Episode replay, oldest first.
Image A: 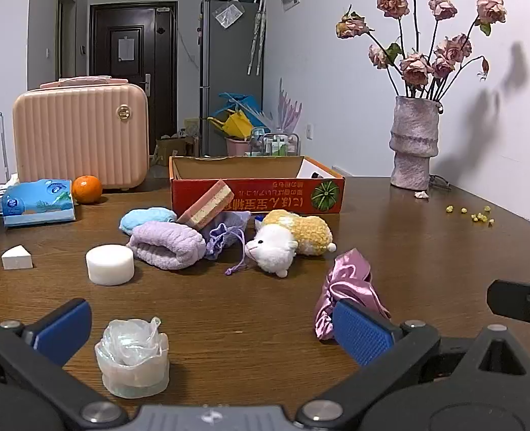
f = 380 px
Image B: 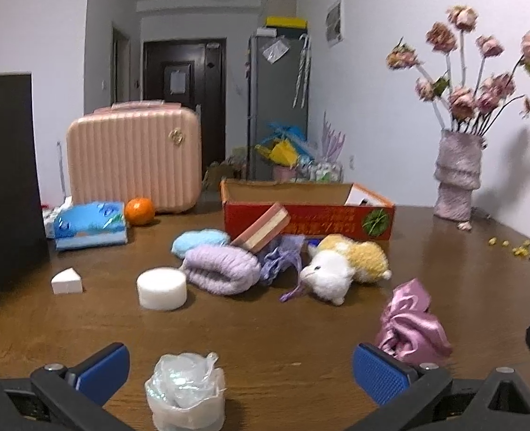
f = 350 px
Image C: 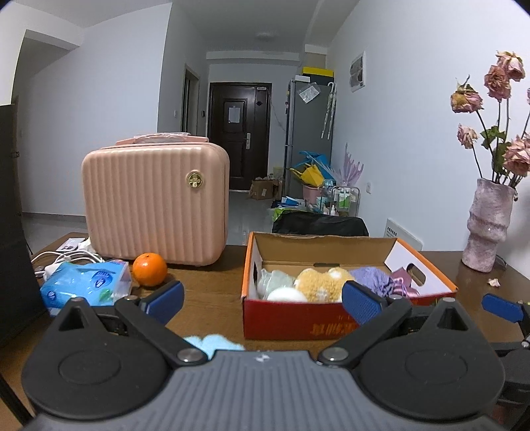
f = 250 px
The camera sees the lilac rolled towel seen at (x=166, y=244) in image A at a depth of 45.9 centimetres.
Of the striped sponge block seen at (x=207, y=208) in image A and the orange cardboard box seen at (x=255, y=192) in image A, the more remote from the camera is the orange cardboard box.
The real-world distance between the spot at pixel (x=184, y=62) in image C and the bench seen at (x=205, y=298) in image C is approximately 348.0 centimetres.
